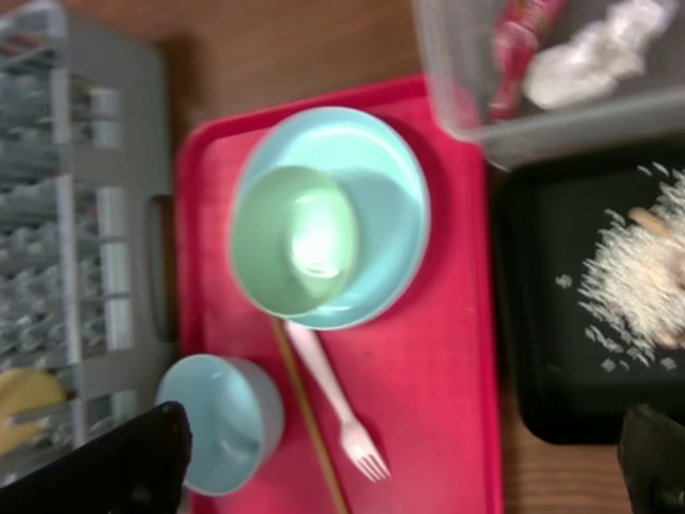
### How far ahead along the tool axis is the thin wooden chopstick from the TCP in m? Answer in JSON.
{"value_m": 0.265}

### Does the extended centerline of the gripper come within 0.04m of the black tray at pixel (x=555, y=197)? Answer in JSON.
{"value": false}

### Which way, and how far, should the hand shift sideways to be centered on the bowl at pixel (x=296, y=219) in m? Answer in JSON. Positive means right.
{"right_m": -0.098}

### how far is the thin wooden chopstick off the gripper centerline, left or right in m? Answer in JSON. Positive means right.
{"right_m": -0.104}

